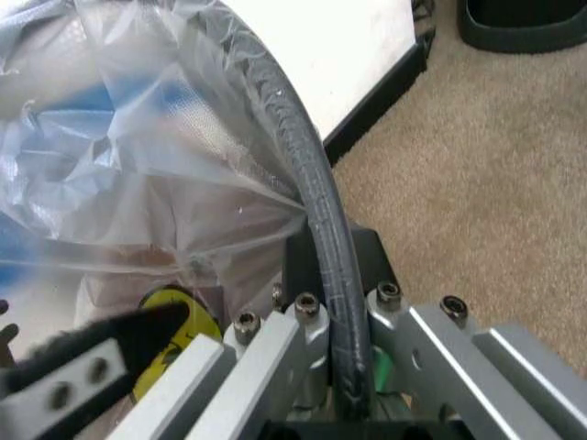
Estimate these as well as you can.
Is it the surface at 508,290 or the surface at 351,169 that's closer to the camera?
surface at 508,290

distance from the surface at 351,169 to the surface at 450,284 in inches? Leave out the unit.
8.9

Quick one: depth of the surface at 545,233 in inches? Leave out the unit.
14.2

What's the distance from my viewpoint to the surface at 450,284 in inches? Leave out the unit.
15.3

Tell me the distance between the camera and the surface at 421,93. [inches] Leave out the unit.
21.3

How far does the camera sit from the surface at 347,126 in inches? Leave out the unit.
20.9

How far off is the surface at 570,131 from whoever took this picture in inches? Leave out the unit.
15.6

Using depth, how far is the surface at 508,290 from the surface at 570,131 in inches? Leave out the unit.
7.7

